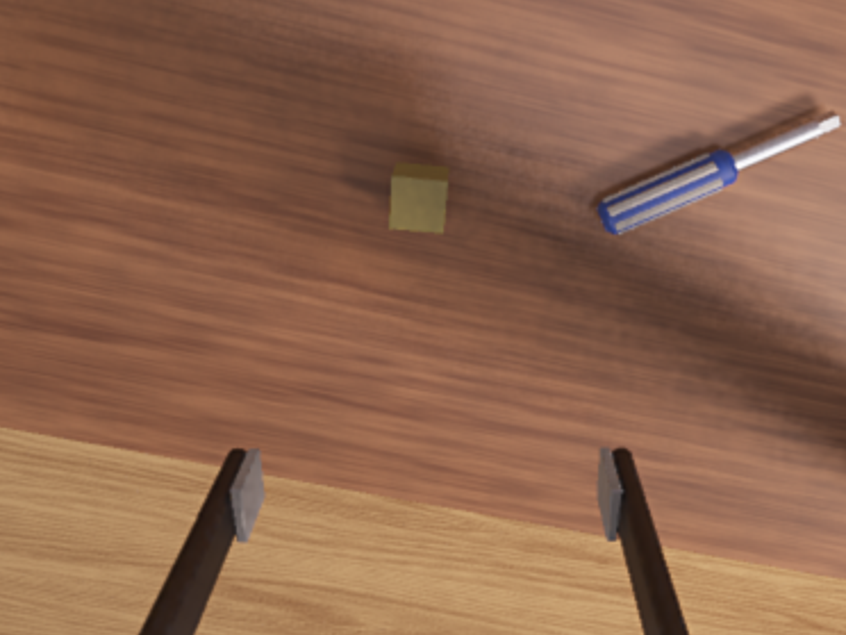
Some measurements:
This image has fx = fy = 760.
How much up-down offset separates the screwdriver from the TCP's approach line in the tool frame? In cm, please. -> up by 1.6
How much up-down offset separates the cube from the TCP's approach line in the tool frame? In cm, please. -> up by 0.9
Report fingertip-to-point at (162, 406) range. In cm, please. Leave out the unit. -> 30.6
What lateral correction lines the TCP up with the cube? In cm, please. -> left by 1.6
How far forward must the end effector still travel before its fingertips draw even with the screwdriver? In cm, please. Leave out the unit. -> 20.9
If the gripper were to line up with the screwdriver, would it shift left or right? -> right
